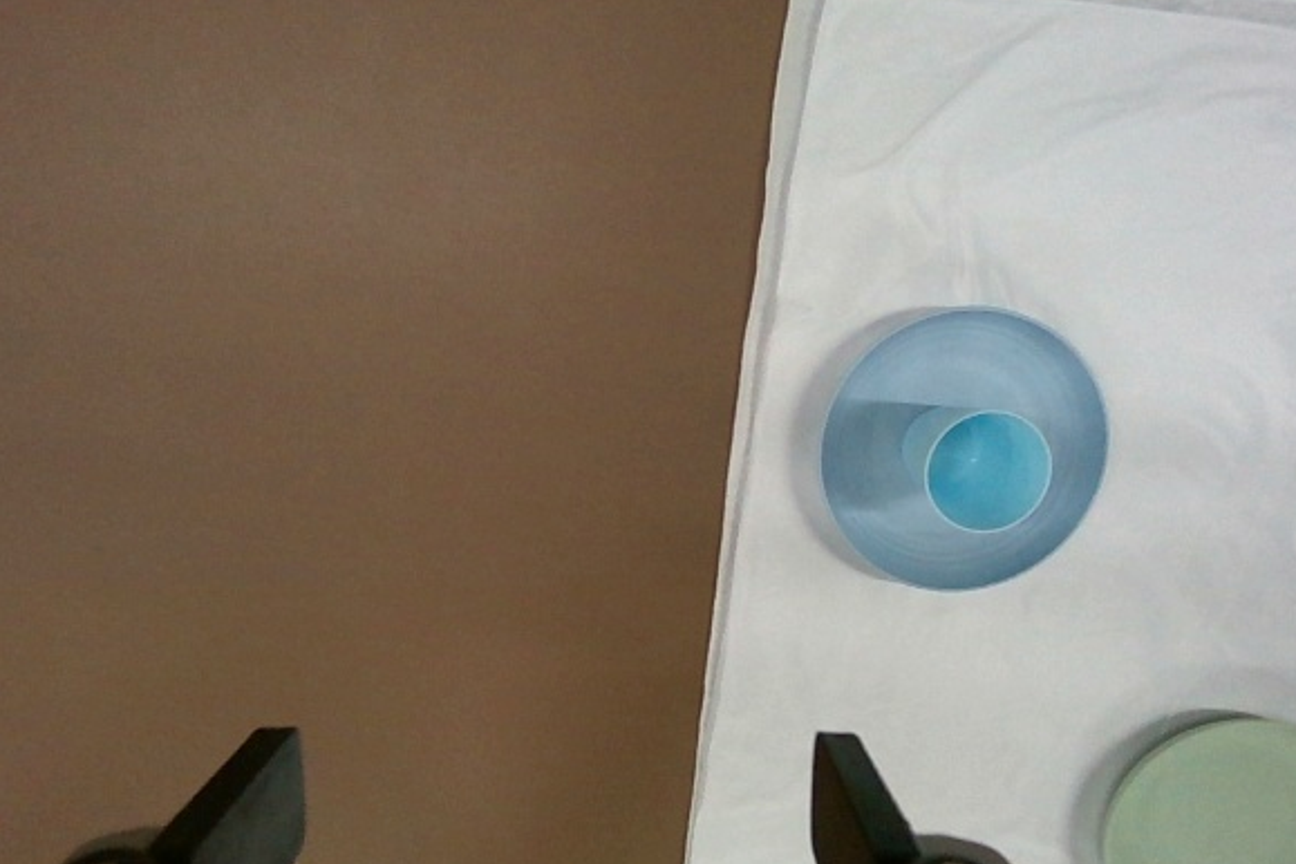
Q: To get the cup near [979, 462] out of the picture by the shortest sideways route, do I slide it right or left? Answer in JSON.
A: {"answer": "right"}
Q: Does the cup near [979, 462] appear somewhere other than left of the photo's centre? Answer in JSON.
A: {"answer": "yes"}
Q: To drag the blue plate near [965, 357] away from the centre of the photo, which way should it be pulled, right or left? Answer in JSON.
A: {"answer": "right"}
